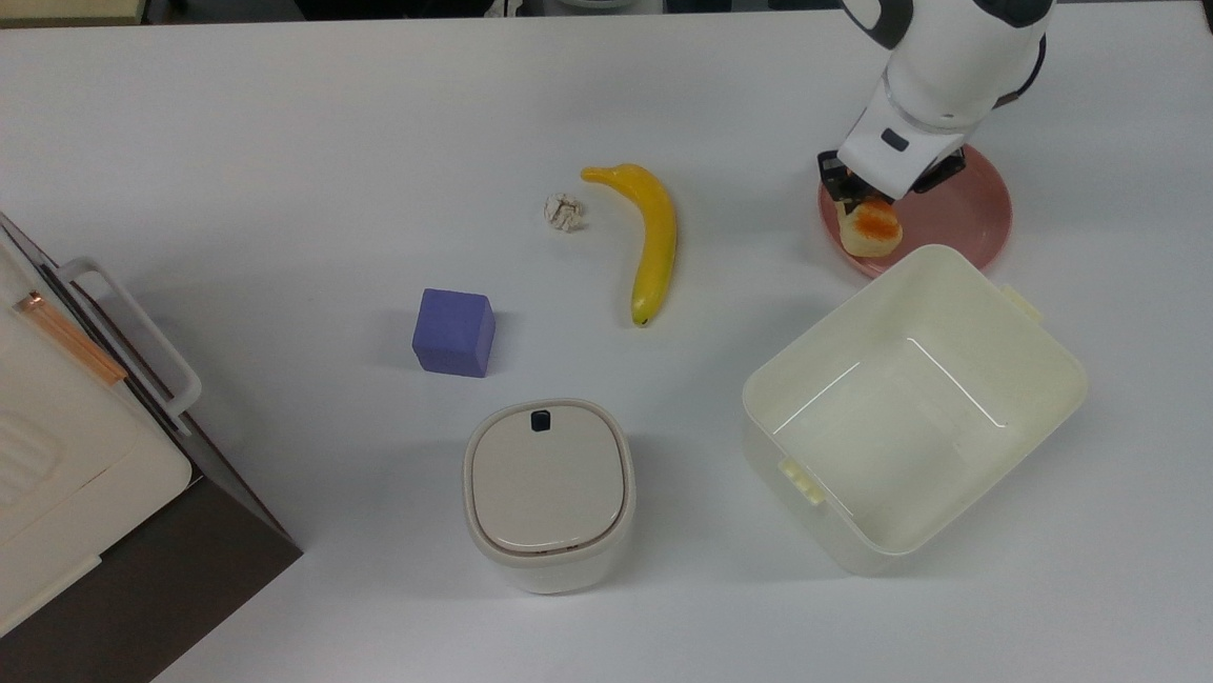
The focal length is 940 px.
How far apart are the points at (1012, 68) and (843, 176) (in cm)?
23.0
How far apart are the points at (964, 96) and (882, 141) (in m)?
0.078
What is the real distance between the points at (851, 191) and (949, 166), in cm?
9.1
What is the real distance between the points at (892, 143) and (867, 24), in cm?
9.2
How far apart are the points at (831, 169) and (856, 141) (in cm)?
11.4
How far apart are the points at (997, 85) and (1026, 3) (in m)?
0.067
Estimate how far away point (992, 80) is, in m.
0.651
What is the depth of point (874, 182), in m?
0.740
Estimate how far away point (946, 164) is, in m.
0.868
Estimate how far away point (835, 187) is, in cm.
87.2
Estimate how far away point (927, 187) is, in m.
0.897
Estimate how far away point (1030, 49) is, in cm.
63.1
